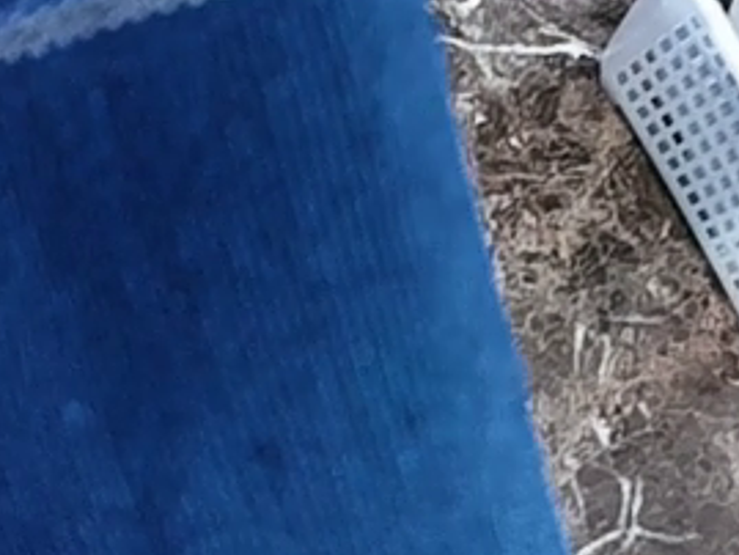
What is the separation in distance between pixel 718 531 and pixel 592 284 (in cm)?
14.0

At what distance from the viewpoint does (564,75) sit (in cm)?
48.0

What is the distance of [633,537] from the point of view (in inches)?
15.97

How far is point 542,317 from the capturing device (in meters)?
0.419

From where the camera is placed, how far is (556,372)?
1.354ft

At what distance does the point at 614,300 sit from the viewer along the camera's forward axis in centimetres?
44.5

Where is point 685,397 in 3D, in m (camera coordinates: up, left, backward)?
(-0.061, -0.156, -0.449)

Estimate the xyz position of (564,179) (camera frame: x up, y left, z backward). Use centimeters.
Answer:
(4.7, -9.6, -45.5)

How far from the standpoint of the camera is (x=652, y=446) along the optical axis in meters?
0.428

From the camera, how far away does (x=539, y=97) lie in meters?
0.466

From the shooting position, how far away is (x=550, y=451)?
0.398m

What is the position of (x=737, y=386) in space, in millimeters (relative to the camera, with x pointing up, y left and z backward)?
(-60, -194, -473)

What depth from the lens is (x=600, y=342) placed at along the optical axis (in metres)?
0.433
